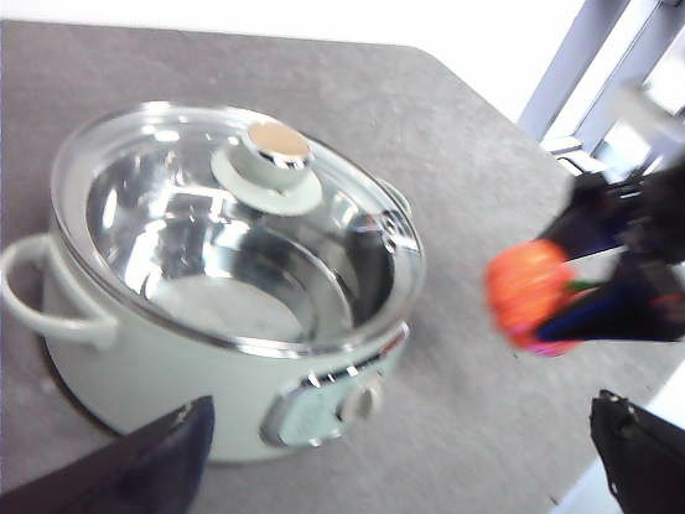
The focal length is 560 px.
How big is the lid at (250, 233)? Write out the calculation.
Actual size ≈ 24.2 cm
Opposite edges: (53, 167), (418, 289)
Size in pixels = √((418 - 53)² + (289 - 167)²) = 385 px
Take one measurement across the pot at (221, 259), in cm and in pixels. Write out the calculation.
Actual size ≈ 22.6 cm
Opposite edges: (53, 201), (387, 373)
Size in pixels = √((387 - 53)² + (373 - 201)²) = 376 px
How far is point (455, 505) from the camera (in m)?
0.446
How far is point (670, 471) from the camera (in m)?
0.102
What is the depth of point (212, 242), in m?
0.474
